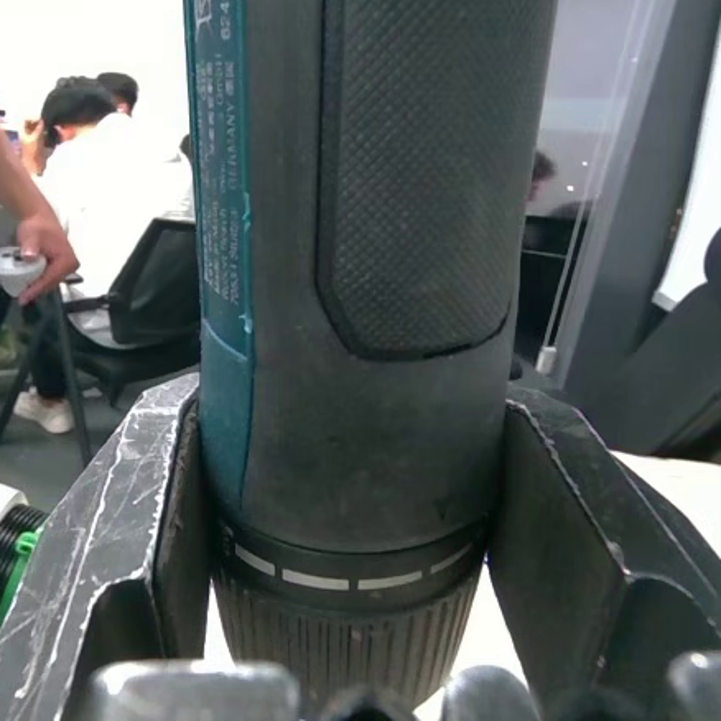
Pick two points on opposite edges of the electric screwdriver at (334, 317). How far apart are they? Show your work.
Actual size ≈ 3.4 cm
Endpoints: (203, 317), (514, 317)
Apparent size = 514 - 203 = 311 px
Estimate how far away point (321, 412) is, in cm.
6.6
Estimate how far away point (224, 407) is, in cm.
7.2
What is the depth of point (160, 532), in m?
0.061
